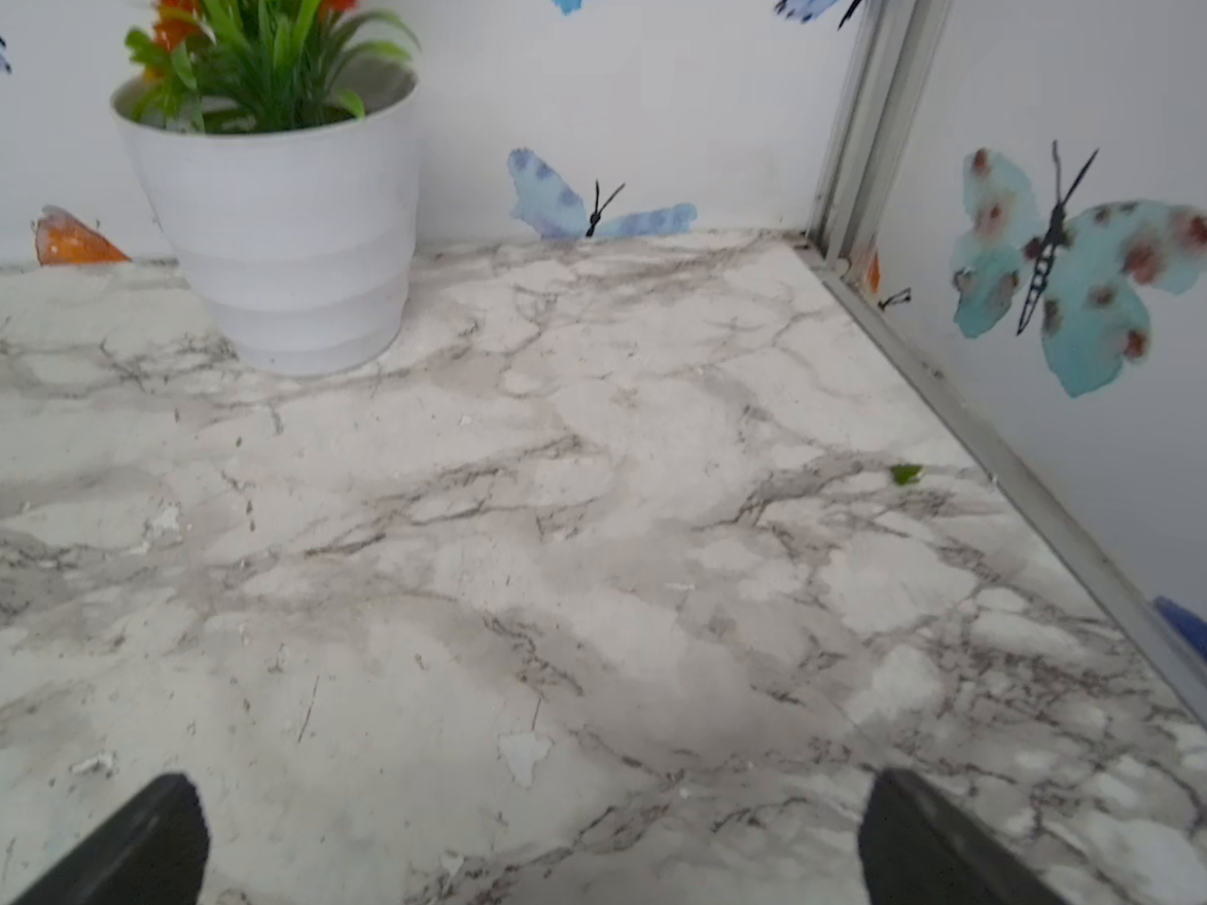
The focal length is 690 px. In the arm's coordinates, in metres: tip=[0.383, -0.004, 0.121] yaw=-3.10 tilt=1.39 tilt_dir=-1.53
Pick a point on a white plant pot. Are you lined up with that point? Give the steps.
White plant pot: pixel (290, 239)
Spot straight below the gripper: below the image
Offset right in the image ~ -0.093 m
Offset up in the image ~ 0.223 m
Image right, in the arm's axes = (cos(yaw), sin(yaw)) = (cos(-3.10), sin(-3.10)) = (-0.999, -0.042)
Image up, in the arm's axes = (-sin(yaw), cos(yaw)) = (0.042, -0.999)
Move = offset right * image right + offset up * image up = -0.093 * (-0.999, -0.042) + 0.223 * (0.042, -0.999) = (0.102, -0.219) m
Goal = tip + move = (0.383, -0.004) + (0.102, -0.219) = (0.485, -0.223) m
Distance to move = sqrt(0.102**2 + (-0.219)**2) = 0.242 m
Lined up (within 0.02 m)? 0.242 >= 0.02, so no
